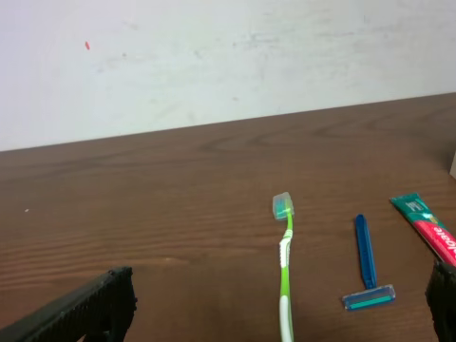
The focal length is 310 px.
1. To guide a person at the camera from the green-handled toothbrush at pixel (282, 199) to the toothpaste tube at pixel (450, 253), do I say go right or left?
Right
2. If I drag the green-handled toothbrush at pixel (282, 199) straight away from the toothpaste tube at pixel (450, 253), which way does it move in the image, left or right?
Left
